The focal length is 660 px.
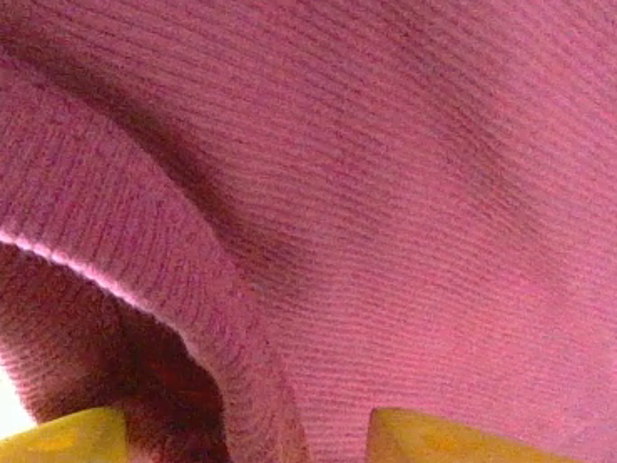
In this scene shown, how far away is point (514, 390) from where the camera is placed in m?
0.145

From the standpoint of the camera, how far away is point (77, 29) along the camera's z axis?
2.50 inches

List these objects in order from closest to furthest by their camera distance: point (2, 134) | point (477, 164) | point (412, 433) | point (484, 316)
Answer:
point (2, 134) → point (412, 433) → point (477, 164) → point (484, 316)

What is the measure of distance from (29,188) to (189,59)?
2.2 centimetres

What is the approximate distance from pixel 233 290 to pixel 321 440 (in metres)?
0.049

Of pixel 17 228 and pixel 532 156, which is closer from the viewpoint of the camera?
pixel 17 228

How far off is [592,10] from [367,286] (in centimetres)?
5.2

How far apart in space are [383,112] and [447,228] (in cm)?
2.6

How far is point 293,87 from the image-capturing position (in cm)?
8.1

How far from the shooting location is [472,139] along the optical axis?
99 millimetres

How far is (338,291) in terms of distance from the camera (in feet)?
0.334

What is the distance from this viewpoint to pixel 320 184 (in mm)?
90

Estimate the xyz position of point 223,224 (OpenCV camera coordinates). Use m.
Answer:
(-0.011, -0.001, 0.086)

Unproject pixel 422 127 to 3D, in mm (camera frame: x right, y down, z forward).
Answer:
(16, -15, 95)

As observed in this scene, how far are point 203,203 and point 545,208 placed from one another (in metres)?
0.061

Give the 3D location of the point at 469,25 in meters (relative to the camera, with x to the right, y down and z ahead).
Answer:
(0.021, -0.027, 0.086)

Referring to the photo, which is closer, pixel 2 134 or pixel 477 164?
pixel 2 134

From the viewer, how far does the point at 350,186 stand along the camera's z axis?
93 millimetres

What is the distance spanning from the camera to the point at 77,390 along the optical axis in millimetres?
87

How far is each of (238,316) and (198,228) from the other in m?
0.012

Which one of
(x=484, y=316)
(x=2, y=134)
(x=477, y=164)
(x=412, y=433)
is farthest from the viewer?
(x=484, y=316)

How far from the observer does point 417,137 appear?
9.5 cm

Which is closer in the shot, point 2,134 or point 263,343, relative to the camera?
point 2,134
